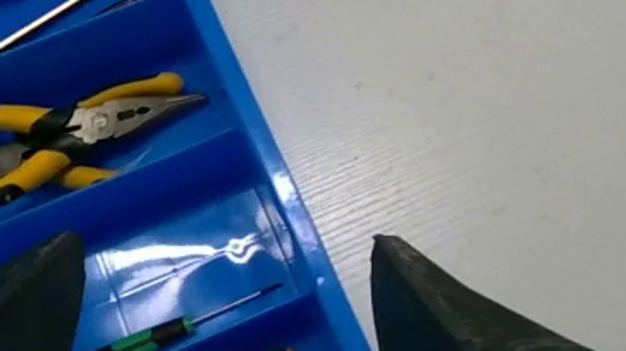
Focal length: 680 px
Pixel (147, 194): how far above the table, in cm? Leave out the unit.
3.5
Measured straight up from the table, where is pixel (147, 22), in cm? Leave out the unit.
4.7
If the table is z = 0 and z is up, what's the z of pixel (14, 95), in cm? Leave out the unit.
3.1
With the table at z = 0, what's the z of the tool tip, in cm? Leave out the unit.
20.3
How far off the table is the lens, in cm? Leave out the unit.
35.0
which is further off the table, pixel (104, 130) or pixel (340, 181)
pixel (104, 130)
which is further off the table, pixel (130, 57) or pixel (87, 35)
pixel (87, 35)
